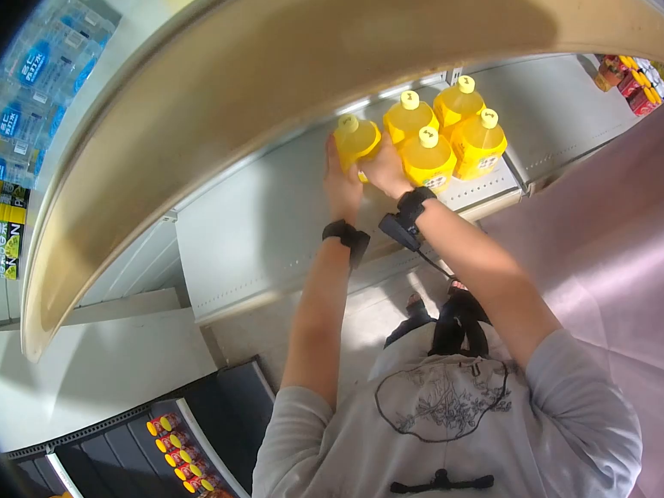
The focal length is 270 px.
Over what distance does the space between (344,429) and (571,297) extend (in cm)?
70.2

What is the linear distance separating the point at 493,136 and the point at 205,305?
0.769 m

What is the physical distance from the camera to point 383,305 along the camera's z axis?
1.295 meters

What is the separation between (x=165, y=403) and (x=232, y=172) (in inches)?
38.98

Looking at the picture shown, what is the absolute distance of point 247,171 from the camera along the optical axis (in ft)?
2.108

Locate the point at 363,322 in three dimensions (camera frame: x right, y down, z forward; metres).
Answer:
(0.157, 0.367, 1.279)

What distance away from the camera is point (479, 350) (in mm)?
352

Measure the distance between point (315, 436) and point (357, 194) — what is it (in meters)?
0.367

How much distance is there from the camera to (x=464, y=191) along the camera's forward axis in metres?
0.504

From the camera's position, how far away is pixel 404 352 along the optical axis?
0.420 metres

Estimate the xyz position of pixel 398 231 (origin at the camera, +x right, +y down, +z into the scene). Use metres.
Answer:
(0.098, -0.026, 0.380)

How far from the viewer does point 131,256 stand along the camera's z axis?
32.75 inches

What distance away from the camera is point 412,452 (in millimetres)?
166

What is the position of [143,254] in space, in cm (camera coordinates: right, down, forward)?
(-78.0, 1.7, 88.6)

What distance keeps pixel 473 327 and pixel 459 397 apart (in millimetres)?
246

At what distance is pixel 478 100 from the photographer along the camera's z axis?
1.220ft

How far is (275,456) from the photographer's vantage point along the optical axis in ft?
0.610

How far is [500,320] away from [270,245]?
50.7cm
